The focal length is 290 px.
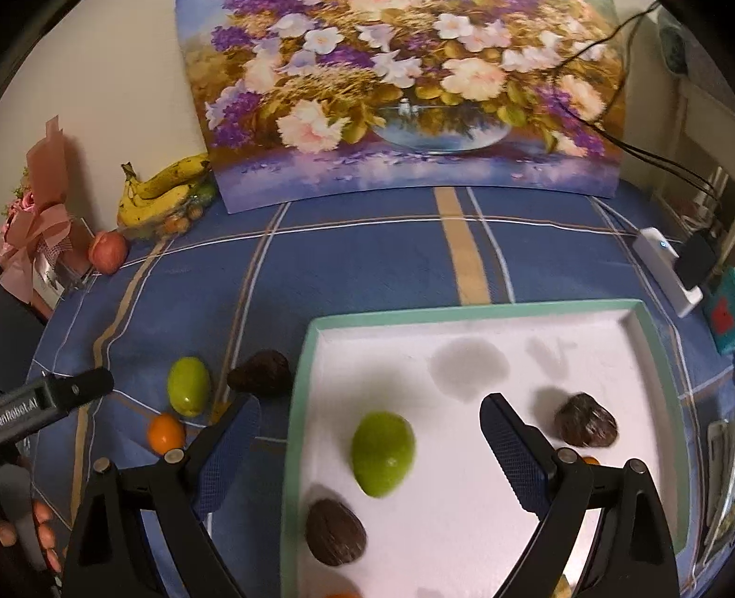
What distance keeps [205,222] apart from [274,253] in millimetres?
179

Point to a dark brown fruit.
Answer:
(260, 372)

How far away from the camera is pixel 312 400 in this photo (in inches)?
7.37

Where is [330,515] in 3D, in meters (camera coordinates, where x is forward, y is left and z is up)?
(0.125, 0.021, -0.119)

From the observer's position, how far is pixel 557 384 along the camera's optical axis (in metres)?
0.17

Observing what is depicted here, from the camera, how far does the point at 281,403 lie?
7.70 inches

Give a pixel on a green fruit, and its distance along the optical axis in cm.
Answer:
(382,454), 13.7 cm

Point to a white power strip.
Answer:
(667, 266)

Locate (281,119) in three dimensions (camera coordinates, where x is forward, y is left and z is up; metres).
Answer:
(0.288, 0.103, 0.218)

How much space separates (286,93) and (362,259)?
225mm

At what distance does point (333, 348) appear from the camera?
21.4 centimetres

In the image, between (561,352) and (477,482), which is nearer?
(477,482)

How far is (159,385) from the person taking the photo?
0.706 feet

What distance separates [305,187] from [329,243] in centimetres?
11.4

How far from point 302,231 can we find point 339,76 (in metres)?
0.19

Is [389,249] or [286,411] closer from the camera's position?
[286,411]

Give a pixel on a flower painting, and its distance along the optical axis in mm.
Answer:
[407,98], 266 mm

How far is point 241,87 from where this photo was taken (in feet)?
0.84

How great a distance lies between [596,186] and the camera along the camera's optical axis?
29.1 centimetres

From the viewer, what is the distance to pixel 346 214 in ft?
1.04

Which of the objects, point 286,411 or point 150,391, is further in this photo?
point 150,391
